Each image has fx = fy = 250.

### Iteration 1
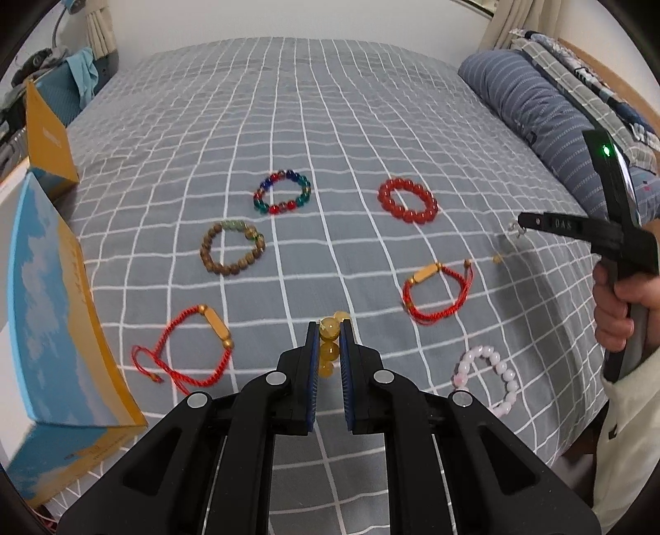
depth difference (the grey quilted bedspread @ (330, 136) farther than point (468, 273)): 11.8 cm.
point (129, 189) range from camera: 24.4 cm.
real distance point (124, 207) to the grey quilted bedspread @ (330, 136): 30.3 cm.
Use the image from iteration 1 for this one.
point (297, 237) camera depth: 22.9 cm.
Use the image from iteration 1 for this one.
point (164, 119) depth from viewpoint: 36.2 cm.

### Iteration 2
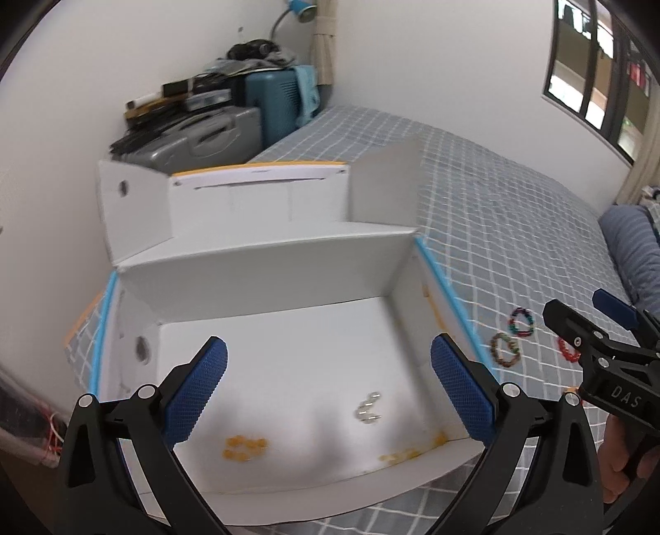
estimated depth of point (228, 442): 20.8 cm.

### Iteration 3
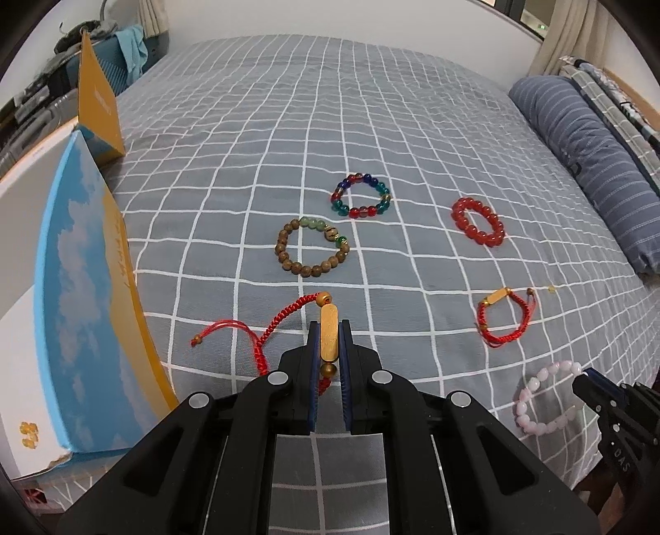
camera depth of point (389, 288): 19.5 cm.
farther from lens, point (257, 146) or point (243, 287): Point (257, 146).

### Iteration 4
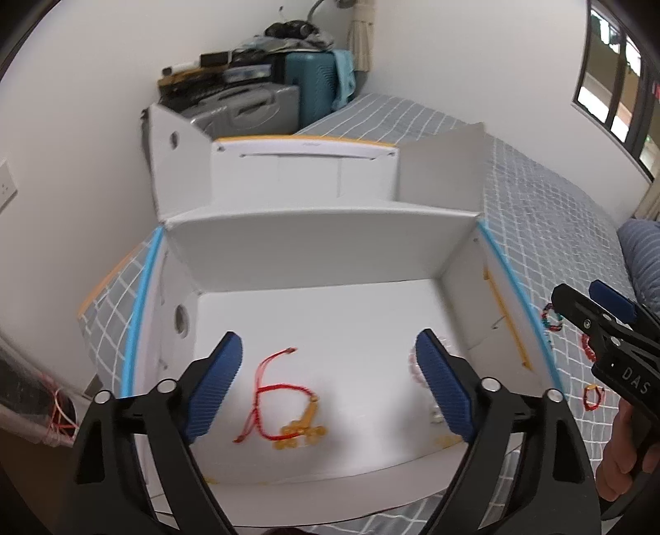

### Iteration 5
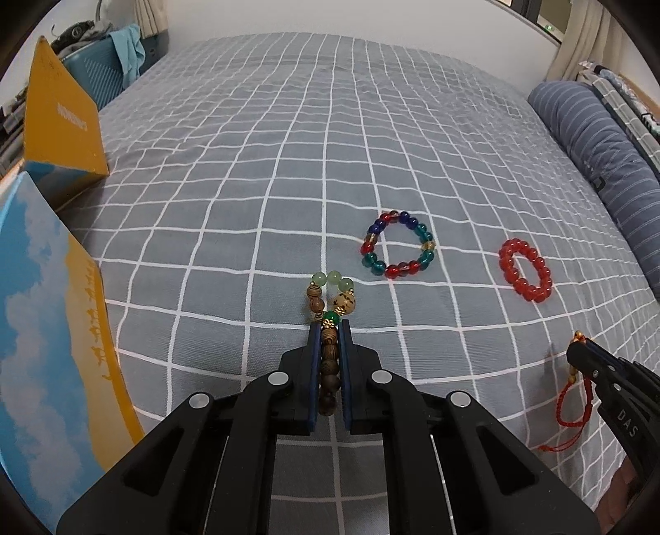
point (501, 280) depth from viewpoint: 18.8 cm.
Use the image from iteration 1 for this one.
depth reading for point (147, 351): 15.2 cm.
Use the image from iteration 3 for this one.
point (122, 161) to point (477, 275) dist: 49.3 cm.

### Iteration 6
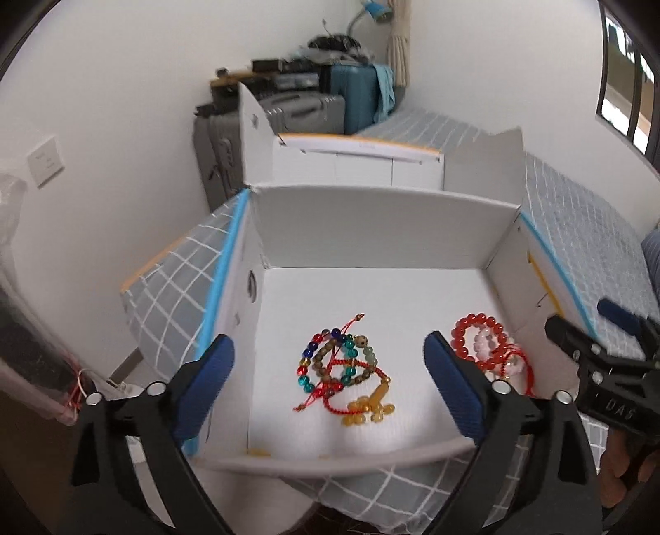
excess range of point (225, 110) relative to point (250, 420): 30.8 cm.
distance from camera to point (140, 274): 35.4 cm.
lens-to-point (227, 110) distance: 50.8 cm.
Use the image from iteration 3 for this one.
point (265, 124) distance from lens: 33.3 cm.
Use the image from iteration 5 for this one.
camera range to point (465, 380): 14.0 cm.
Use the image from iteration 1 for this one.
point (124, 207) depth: 22.4 cm.
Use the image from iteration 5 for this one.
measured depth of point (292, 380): 7.3 cm.
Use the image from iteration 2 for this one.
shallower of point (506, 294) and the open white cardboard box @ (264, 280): The open white cardboard box @ (264, 280).
